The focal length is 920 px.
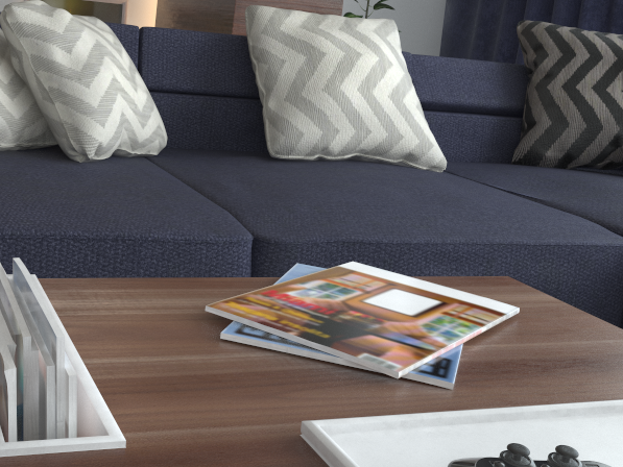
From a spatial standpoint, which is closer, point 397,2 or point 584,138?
point 584,138

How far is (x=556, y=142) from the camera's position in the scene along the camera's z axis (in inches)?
106

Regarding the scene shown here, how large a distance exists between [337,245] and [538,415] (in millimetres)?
837

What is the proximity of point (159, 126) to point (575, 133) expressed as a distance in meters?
1.23

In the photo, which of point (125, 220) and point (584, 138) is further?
point (584, 138)

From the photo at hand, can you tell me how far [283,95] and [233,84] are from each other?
218 millimetres

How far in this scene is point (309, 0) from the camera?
351 cm

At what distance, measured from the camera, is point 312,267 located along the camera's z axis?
118 cm

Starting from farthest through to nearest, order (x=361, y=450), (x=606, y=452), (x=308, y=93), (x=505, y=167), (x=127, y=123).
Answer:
(x=505, y=167), (x=308, y=93), (x=127, y=123), (x=606, y=452), (x=361, y=450)

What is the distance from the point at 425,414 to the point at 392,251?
91cm

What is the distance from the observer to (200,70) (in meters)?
2.38

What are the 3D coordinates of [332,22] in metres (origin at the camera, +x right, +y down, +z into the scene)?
(0.06, -0.56, 2.41)

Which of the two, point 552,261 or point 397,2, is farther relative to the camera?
point 397,2

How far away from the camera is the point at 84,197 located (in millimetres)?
1588

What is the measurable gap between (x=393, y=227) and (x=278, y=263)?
26cm

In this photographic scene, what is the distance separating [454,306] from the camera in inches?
42.0

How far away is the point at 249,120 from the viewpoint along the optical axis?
244 centimetres

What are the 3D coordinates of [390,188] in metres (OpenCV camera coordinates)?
(0.17, -0.10, 2.02)

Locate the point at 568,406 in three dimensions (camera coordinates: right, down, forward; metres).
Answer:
(0.21, 0.14, 0.83)

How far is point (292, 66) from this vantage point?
7.49 ft

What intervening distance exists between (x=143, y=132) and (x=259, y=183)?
12.9 inches

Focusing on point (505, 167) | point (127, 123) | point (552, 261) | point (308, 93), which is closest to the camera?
point (552, 261)

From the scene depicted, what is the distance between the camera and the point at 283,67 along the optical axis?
2280 millimetres
